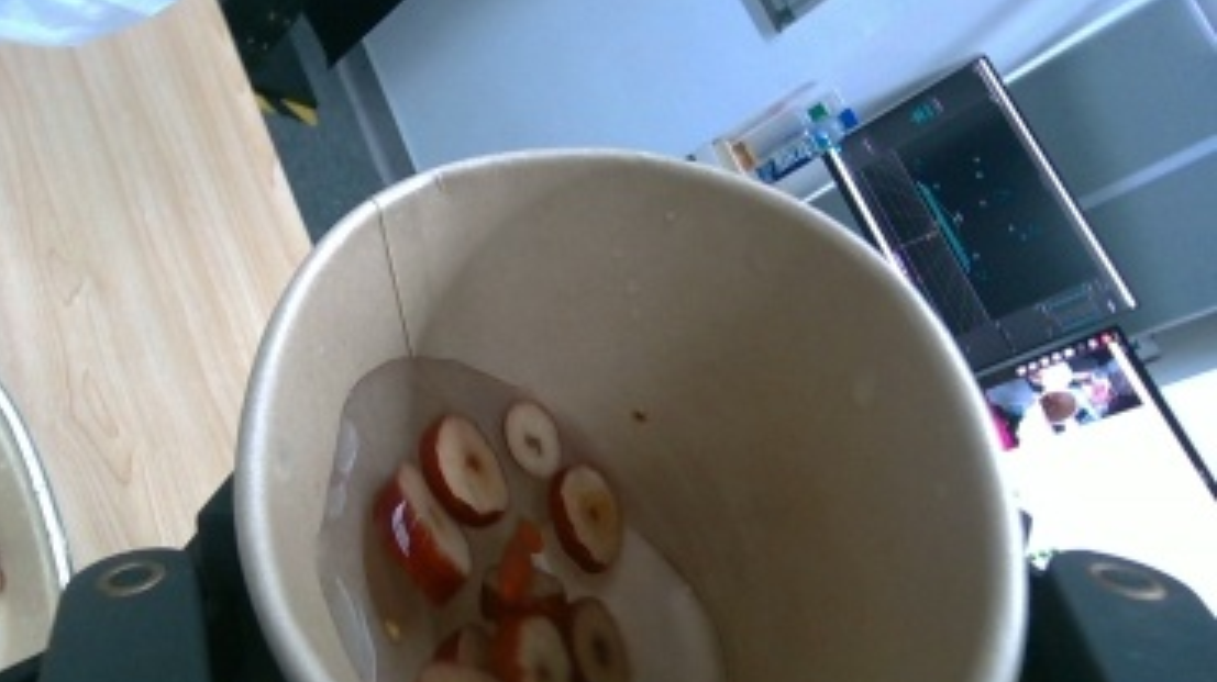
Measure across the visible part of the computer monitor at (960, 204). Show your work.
Actual size ≈ 56.9 cm
Opposite edges: (899, 102), (1044, 342)
Apparent size = sqrt((1044 - 899)^2 + (342 - 102)^2) = 280 px
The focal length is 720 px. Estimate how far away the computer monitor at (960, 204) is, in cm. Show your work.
Distance = focal length * actual size / apparent size = 720 * 56.9 / 280 = 146.3 cm
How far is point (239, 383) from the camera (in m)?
0.424
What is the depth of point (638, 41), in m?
1.418
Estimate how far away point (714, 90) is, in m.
1.354
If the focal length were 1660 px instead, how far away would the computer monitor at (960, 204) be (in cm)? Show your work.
Distance = focal length * actual size / apparent size = 1660 * 56.9 / 280 = 337.3 cm
